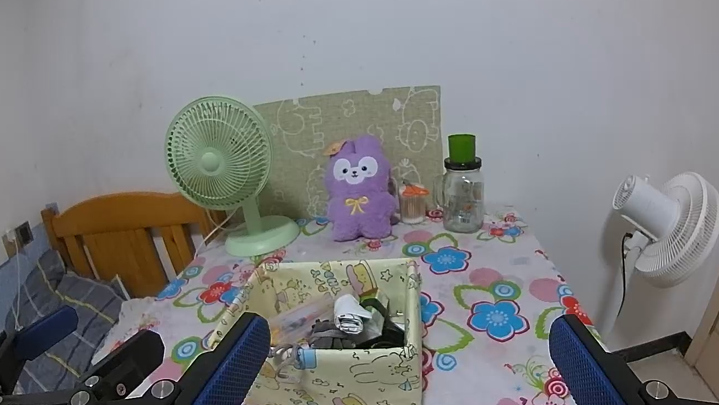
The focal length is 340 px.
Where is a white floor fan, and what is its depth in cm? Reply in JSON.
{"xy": [676, 218], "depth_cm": 58.8}
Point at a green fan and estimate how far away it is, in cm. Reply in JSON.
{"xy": [216, 139], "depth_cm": 50.2}
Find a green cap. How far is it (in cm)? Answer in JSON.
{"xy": [461, 144], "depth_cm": 60.5}
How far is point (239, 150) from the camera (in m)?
0.523
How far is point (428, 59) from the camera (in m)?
0.669
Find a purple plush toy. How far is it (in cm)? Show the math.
Pixel: (357, 174)
Endpoints: (327, 191), (387, 185)
Apparent size = sqrt((387 - 327)**2 + (191 - 185)**2) = 60 px
Physical size ~ 12.4 cm
Depth = focal length * physical size / apparent size = 340 * 12.4 / 60 = 70.3 cm
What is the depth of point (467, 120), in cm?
72.0
